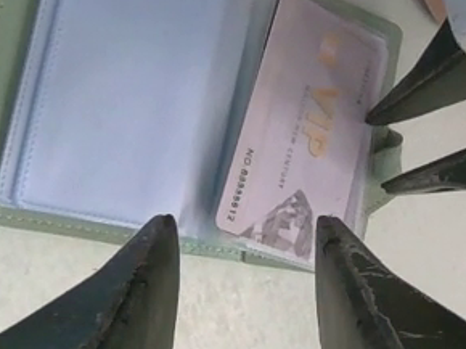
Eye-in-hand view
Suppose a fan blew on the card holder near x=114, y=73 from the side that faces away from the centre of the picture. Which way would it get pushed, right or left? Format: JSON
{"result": "right"}

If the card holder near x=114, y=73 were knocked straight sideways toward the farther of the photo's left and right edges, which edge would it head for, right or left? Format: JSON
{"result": "right"}

